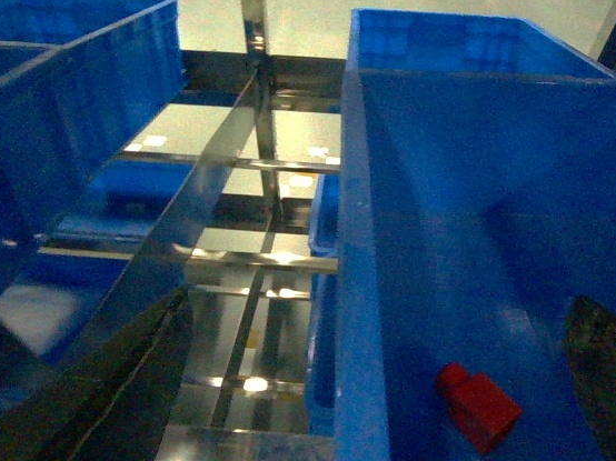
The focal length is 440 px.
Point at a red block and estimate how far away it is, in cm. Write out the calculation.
Position in the image: (478, 404)
Endpoints: (452, 423), (493, 382)
Apparent span = √((493 - 452)² + (423 - 382)²) = 58 px
Actual span ≈ 4.2 cm
Depth = focal length · actual span / apparent span = 440 · 4.2 / 58 = 31.9 cm
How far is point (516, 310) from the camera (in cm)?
41.8
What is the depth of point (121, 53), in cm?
63.2
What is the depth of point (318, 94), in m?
0.914
